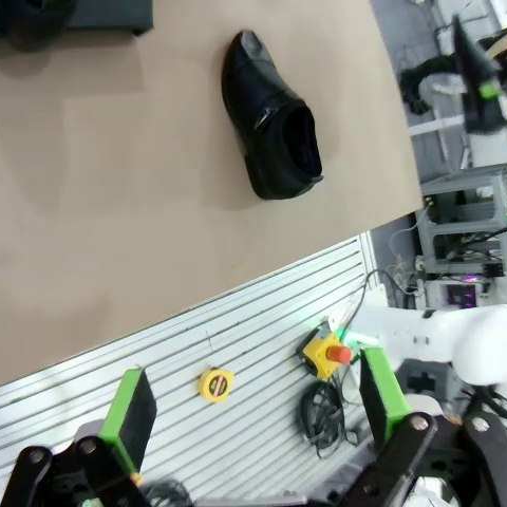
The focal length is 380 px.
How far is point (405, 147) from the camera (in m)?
0.854
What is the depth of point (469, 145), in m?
3.612
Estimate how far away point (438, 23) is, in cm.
329.1
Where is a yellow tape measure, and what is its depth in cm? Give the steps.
Position in the image: (217, 380)
Edges: (210, 400), (219, 369)
Span in pixels = √((219 − 210)² + (400 − 369)²) = 32 px
Real span ≈ 5.8 cm
Depth = focal length × real span ÷ span in pixels = 380 × 5.8 ÷ 32 = 68.9 cm
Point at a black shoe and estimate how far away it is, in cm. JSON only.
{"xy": [273, 120], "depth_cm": 48.8}
